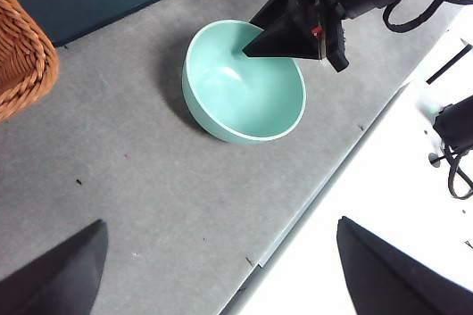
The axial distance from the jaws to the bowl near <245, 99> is 11.5 in.
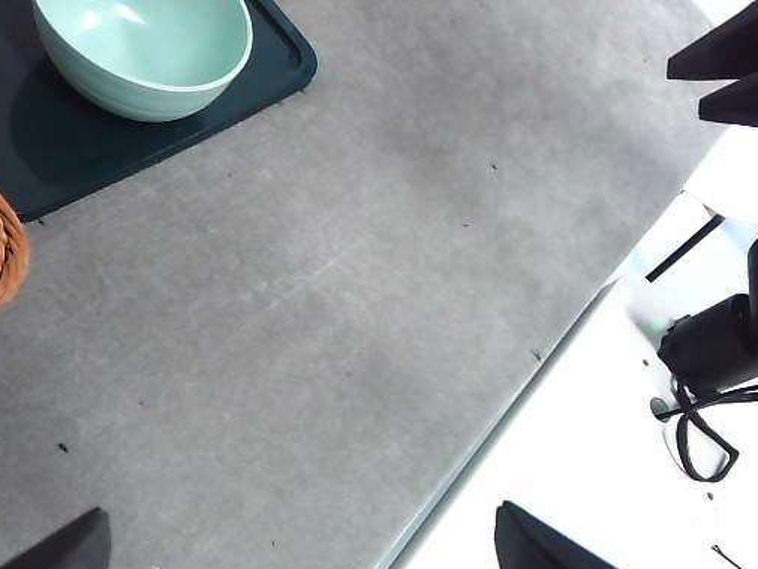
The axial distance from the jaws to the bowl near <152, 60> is 14.1 in.
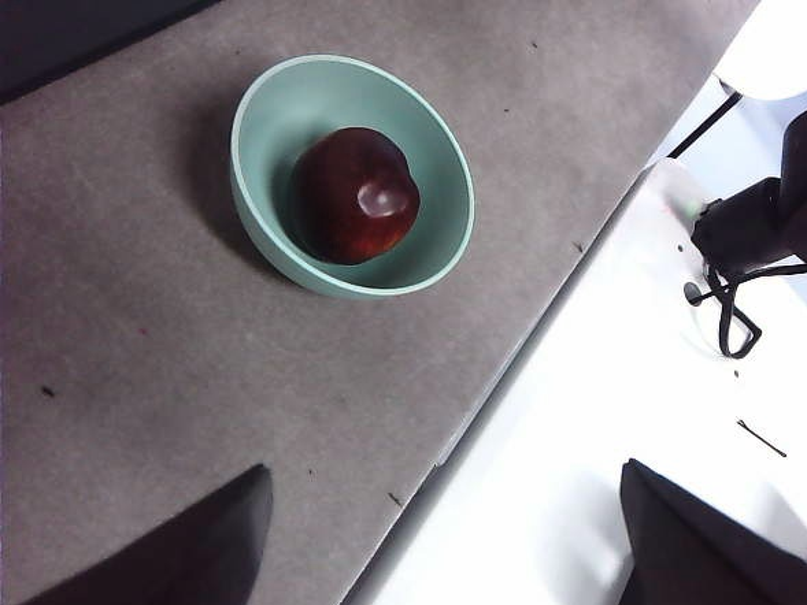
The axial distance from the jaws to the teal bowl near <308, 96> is 8.8 in.
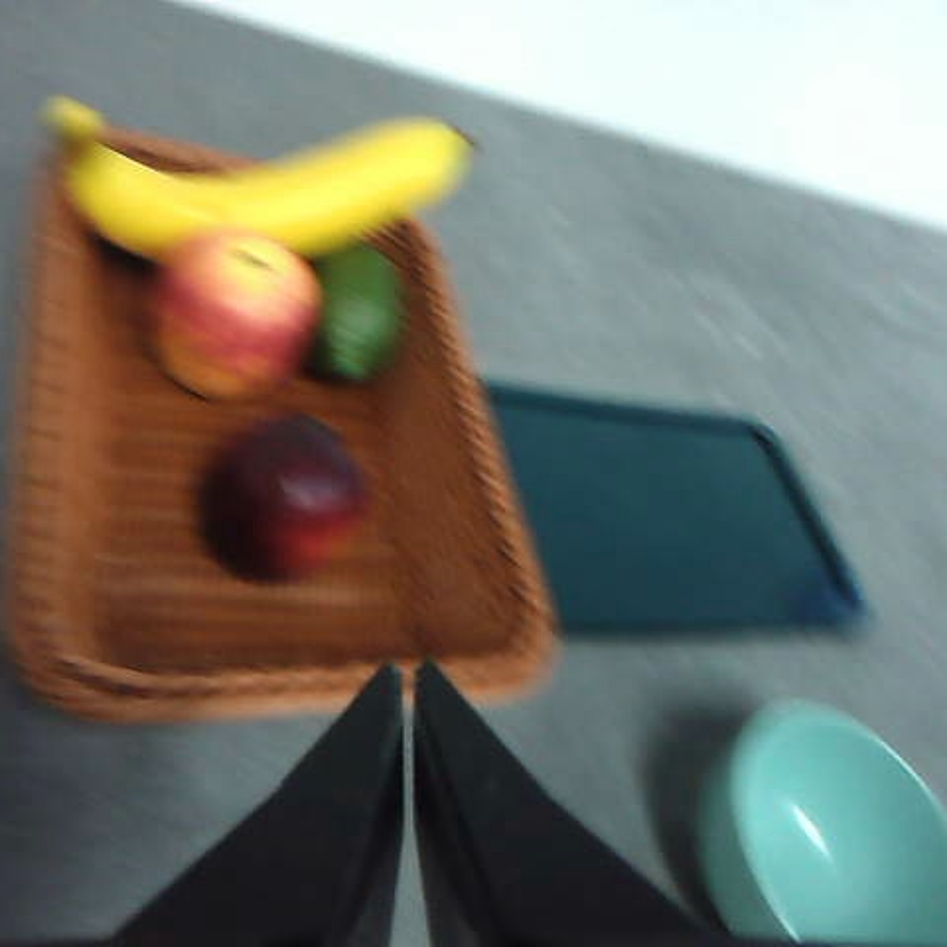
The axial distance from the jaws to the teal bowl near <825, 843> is 9.0 in.
